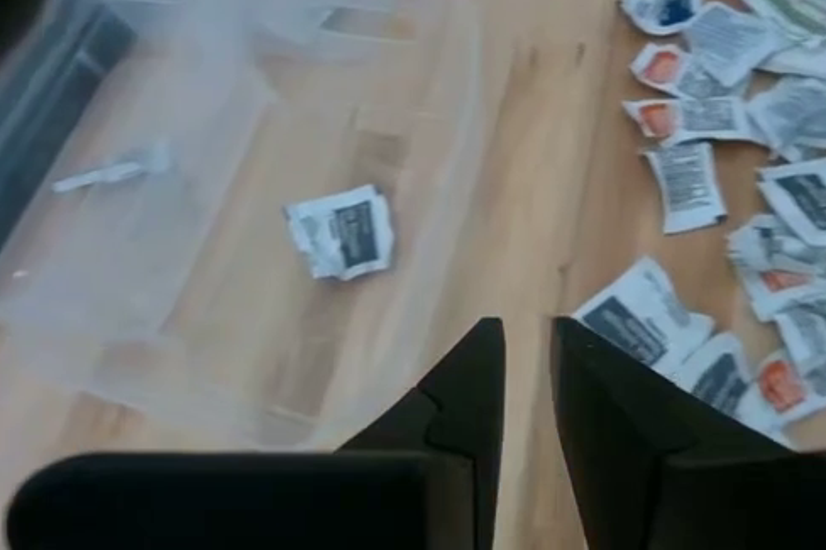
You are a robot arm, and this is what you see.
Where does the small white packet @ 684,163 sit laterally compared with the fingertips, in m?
0.091 m to the right
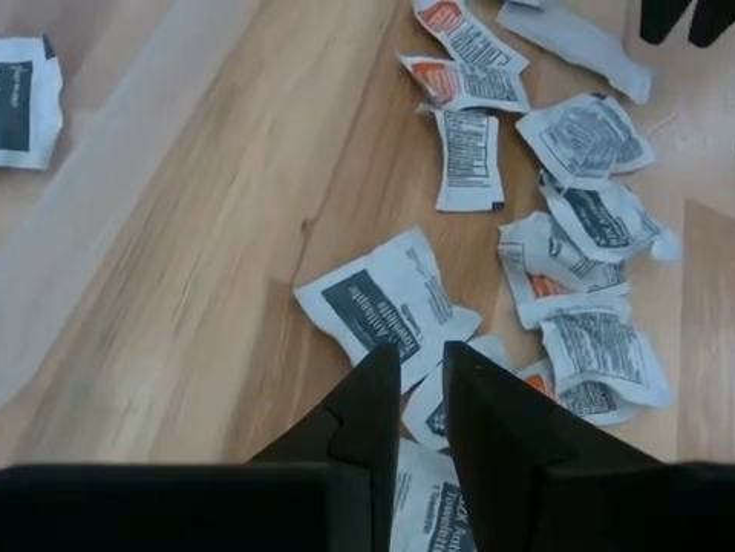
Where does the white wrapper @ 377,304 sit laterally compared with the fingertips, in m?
0.011 m to the left
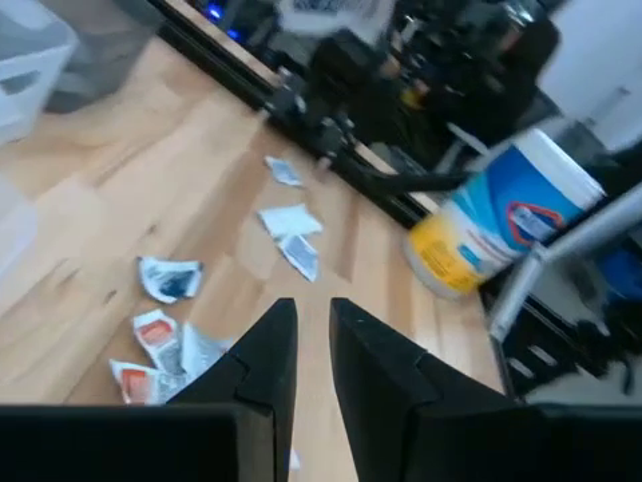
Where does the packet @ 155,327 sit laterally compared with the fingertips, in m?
0.089 m to the left
